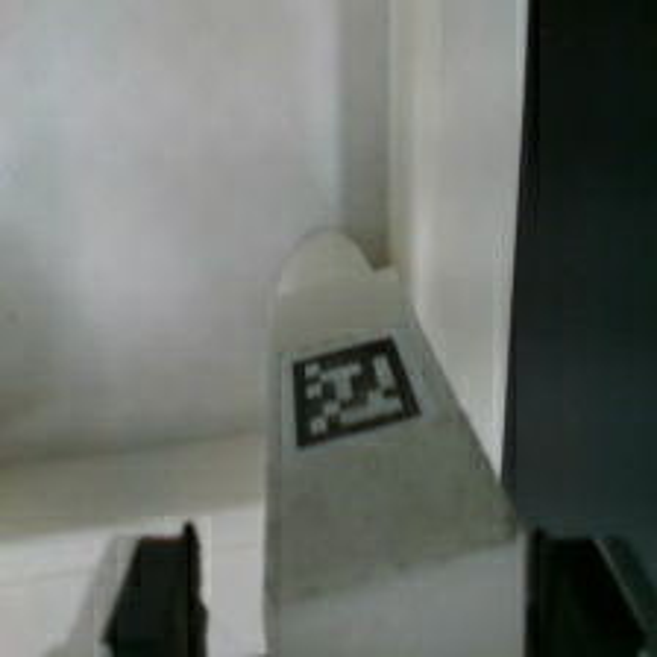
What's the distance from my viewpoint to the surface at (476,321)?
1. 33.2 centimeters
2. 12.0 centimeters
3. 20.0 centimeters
2. 12.0 centimeters
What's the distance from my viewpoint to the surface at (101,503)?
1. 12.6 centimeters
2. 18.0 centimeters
1. 12.6 centimeters
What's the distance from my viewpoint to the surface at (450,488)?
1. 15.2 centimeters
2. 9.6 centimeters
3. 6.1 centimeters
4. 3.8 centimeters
3. 6.1 centimeters
